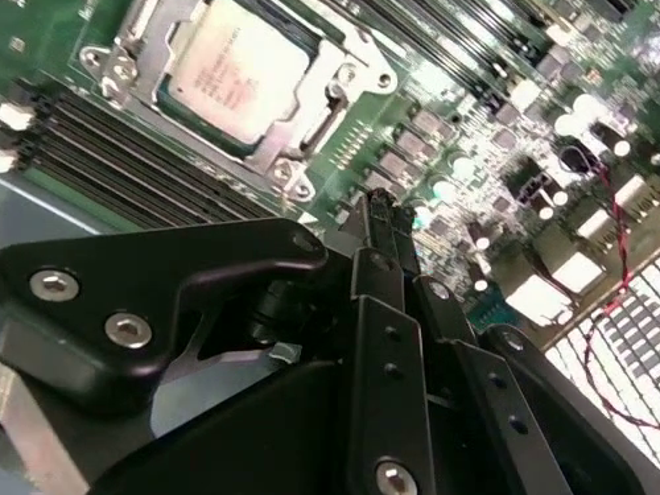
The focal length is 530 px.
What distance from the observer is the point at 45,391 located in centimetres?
7.0

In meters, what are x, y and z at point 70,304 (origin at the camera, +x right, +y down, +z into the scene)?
(-0.036, 0.008, 0.072)

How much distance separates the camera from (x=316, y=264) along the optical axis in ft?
0.365

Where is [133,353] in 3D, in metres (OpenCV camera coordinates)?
(-0.026, 0.014, 0.070)

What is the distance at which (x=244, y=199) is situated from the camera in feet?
0.732

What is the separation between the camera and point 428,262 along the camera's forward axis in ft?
0.783

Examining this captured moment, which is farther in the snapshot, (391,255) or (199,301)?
(391,255)

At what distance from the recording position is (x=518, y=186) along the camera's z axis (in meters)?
0.218

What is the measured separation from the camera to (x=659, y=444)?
0.157 metres

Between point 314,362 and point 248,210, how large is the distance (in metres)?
0.142

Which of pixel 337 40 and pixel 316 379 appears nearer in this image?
pixel 316 379

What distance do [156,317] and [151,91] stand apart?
0.467 feet

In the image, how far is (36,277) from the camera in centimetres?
7.4

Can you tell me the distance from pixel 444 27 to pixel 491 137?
1.89 inches

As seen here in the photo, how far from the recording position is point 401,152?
0.687 ft

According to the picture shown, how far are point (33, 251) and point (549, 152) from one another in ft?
0.633

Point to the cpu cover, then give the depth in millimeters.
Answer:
[160, 16], 182 millimeters

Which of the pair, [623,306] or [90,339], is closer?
[90,339]
